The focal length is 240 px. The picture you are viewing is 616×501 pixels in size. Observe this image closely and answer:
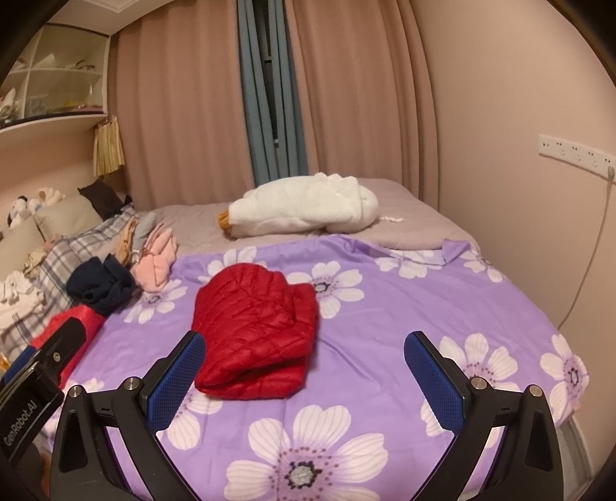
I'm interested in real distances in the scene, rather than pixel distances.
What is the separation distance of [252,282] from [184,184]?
50.41 inches

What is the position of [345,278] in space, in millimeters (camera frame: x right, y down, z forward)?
(108, 35, 677)

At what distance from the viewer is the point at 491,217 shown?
92.5 centimetres

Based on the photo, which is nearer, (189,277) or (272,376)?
(272,376)

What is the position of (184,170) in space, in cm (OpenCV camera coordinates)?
(-80.2, -62.3, 133.2)

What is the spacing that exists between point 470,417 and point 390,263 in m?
0.693

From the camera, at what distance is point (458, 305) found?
49.7 cm

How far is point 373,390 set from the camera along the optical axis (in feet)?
1.180

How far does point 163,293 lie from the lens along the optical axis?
2.320ft

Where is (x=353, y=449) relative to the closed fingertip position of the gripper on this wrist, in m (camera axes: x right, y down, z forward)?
(0.066, 0.232, 0.142)

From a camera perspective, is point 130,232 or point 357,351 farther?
point 130,232

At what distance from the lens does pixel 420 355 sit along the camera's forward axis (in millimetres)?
88

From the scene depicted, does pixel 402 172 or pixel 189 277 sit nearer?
pixel 189 277

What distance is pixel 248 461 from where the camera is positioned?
0.262 m

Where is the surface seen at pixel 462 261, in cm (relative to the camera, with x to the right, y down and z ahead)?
(50.2, -1.6, 65.4)

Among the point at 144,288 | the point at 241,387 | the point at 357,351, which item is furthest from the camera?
the point at 144,288

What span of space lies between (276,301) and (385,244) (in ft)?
1.494

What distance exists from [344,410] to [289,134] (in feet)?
4.537

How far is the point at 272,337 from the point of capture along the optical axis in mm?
376

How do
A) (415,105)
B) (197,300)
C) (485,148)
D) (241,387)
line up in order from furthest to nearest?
(415,105) → (485,148) → (197,300) → (241,387)

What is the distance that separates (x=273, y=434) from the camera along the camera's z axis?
30.5 cm

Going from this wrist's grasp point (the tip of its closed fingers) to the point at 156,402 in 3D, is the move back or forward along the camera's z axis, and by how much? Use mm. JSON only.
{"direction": "back", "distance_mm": 70}

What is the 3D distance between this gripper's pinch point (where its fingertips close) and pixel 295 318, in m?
0.310

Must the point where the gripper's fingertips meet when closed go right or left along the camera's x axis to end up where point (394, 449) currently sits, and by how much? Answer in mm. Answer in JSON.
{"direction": "right", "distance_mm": 127}

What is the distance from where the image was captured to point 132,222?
753 mm

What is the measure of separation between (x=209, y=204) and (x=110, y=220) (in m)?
0.655

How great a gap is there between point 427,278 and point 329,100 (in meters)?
1.171
